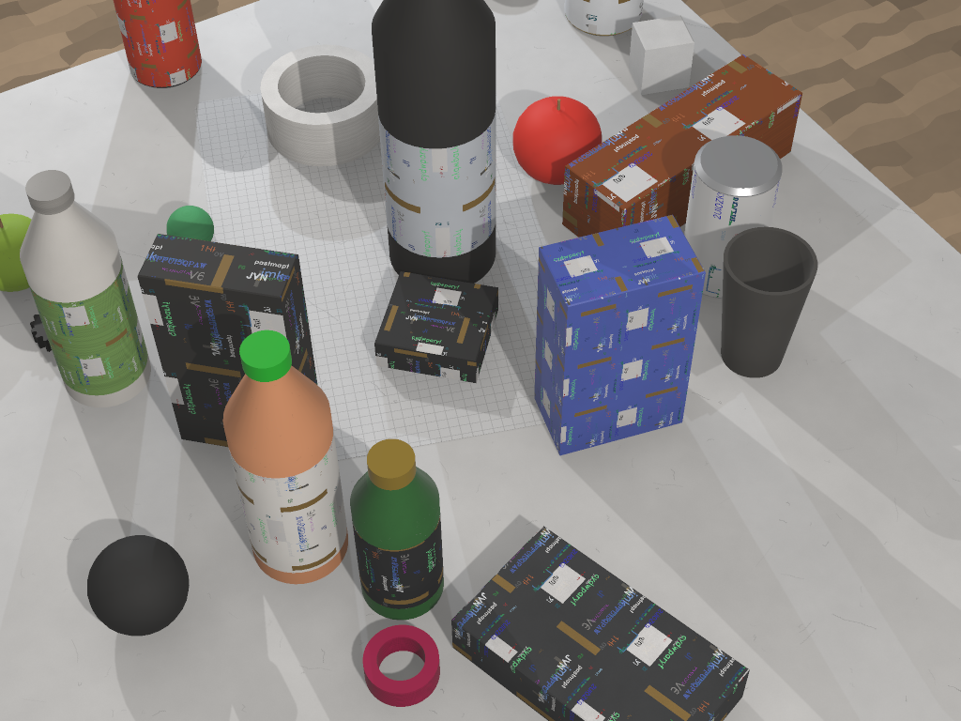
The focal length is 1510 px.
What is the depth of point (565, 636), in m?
0.979
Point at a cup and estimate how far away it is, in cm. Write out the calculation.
Position in the image: (760, 313)
Edges: (767, 375), (771, 228)
Apparent span = √((771 - 767)² + (375 - 228)²) = 147 px
Physical span ≈ 11.6 cm
Distance = focal length · physical span / apparent span = 1510 · 11.6 / 147 = 119.2 cm
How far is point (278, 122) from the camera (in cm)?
129.6
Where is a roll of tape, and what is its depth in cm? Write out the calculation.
Position in the image: (398, 643)
Edges: (401, 625), (401, 706)
Apparent span = 706 - 625 = 81 px
Physical span ≈ 5.3 cm
Distance = focal length · physical span / apparent span = 1510 · 5.3 / 81 = 98.8 cm
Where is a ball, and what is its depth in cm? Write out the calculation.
Position in the image: (190, 223)
Edges: (169, 218), (213, 225)
Apparent span = √((213 - 169)² + (225 - 218)²) = 45 px
Physical span ≈ 3.5 cm
Distance = focal length · physical span / apparent span = 1510 · 3.5 / 45 = 117.4 cm
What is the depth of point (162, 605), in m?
0.989
